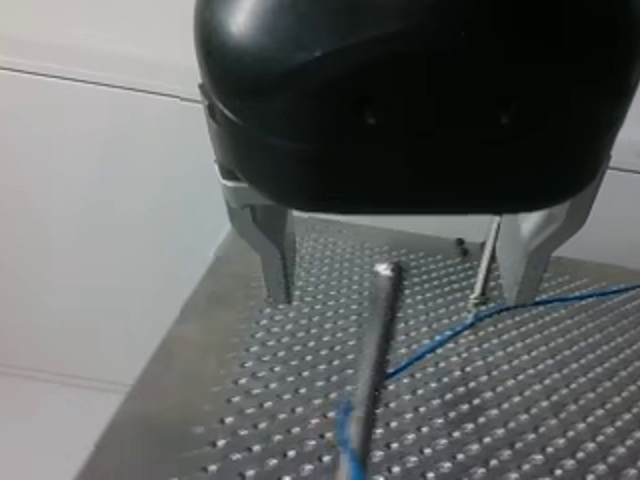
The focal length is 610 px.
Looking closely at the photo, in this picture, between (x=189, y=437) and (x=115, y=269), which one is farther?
(x=115, y=269)

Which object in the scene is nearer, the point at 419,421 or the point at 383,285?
the point at 383,285

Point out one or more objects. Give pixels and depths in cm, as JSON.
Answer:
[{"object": "post", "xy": [375, 339], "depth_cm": 22.4}]

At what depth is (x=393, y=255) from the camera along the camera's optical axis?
64.1 cm

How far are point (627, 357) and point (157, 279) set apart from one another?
1008 millimetres

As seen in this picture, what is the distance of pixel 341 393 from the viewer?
0.402 m

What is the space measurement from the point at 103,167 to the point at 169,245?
7.72 inches

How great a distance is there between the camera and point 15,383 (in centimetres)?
139.4

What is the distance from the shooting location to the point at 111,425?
0.348m

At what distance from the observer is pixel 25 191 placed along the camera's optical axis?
1.251 metres

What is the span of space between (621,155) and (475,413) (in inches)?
36.04

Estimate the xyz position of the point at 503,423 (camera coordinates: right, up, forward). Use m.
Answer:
(0.122, -0.122, 0.395)

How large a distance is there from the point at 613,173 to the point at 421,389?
0.852m

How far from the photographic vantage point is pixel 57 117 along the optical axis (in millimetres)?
1186

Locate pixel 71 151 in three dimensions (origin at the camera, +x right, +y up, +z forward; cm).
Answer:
(-47.7, 17.0, 120.9)

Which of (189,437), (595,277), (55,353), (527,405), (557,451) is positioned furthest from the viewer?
(55,353)

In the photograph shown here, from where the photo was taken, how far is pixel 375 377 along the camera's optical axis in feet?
0.757

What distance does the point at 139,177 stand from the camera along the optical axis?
3.992ft
